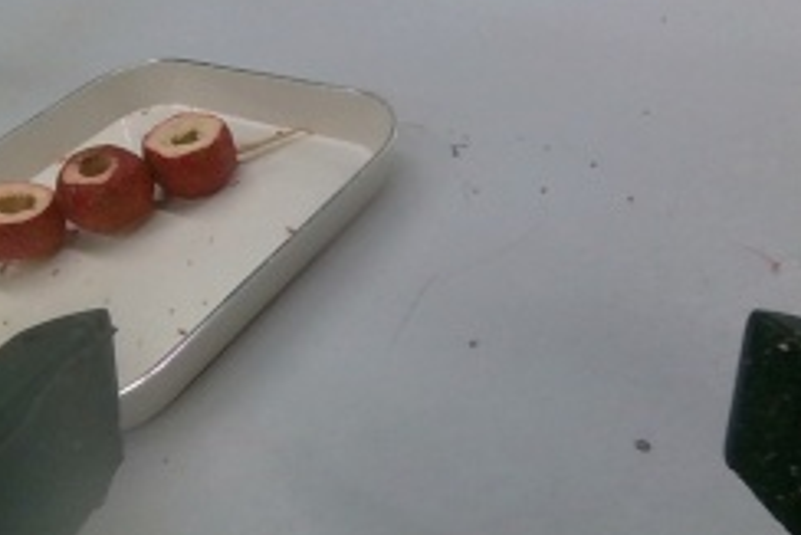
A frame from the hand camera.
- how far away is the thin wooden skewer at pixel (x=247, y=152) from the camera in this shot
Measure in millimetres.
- around 257 millimetres
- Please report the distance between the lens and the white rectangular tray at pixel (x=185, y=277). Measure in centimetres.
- around 21.2 centimetres
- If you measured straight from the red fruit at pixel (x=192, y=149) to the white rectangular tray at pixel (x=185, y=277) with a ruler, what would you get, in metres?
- around 0.045 metres
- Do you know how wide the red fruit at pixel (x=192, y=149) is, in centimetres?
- around 2.7 centimetres
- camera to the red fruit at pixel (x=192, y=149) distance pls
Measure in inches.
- around 9.0 inches
